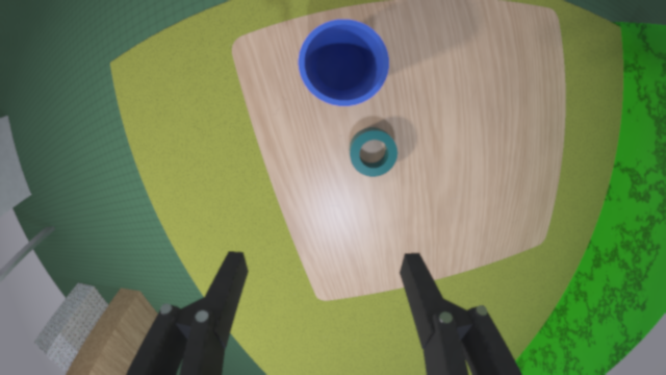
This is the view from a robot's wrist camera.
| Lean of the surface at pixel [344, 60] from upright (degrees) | 90 |
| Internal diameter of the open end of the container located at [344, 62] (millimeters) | 58 |
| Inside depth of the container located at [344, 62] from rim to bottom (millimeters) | 78 |
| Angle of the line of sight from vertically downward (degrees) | 25 |
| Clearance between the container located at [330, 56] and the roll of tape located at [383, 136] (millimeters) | 41 |
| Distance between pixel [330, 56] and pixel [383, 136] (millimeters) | 101 |
